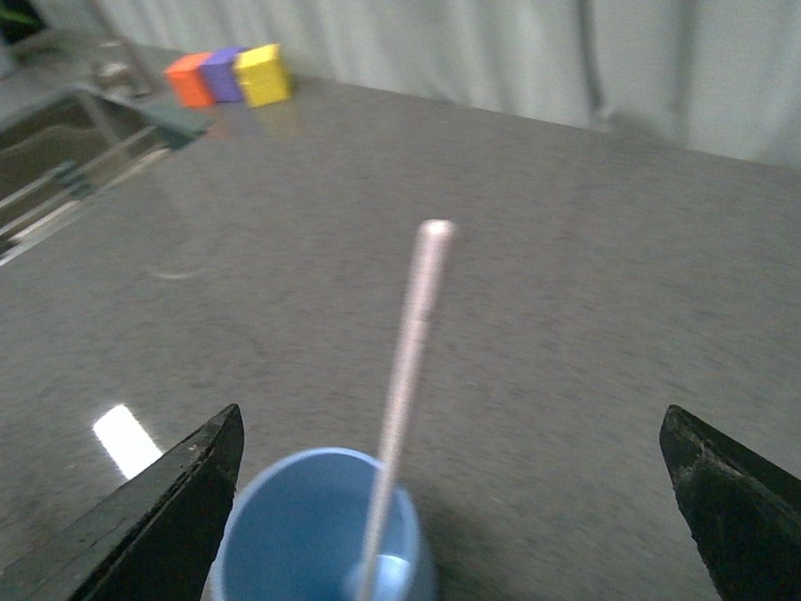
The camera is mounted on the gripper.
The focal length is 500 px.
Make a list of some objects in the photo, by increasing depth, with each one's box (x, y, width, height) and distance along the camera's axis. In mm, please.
- yellow block: [233, 44, 59, 64], 722 mm
- purple block: [199, 46, 48, 57], 753 mm
- orange block: [164, 53, 51, 55], 768 mm
- metal faucet: [86, 0, 75, 96], 880 mm

